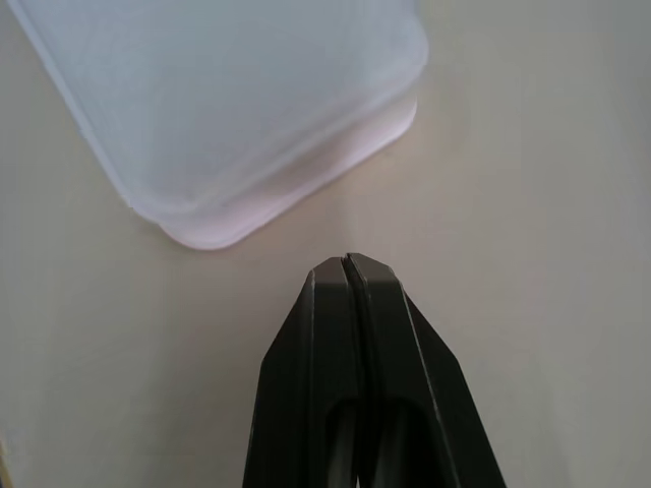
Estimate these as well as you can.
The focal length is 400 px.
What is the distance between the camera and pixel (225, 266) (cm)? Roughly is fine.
11 centimetres
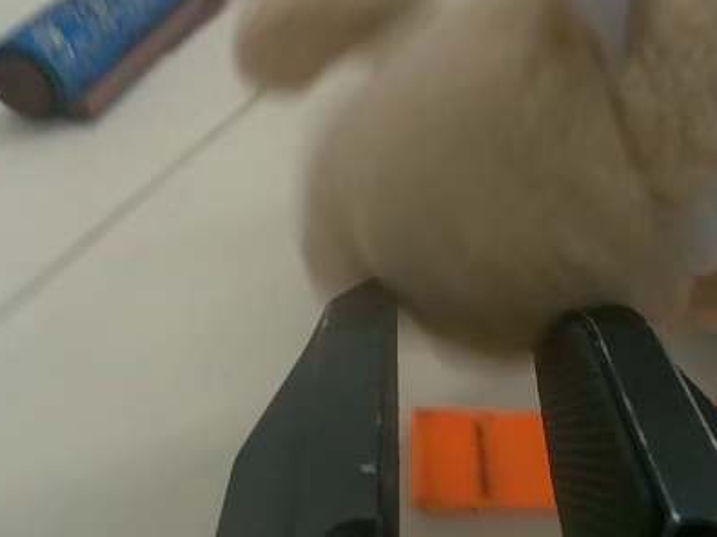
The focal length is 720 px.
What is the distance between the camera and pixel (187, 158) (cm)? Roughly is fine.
28 centimetres
